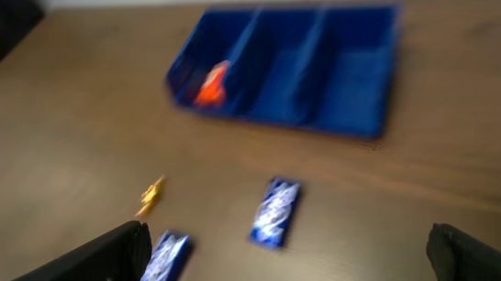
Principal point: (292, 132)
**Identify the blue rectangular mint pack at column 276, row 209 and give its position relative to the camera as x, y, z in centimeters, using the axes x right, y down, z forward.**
(-1.7, 8.6, 34.0)

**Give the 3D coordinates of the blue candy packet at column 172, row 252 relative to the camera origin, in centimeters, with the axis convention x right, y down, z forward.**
(-13.9, 13.9, 34.7)

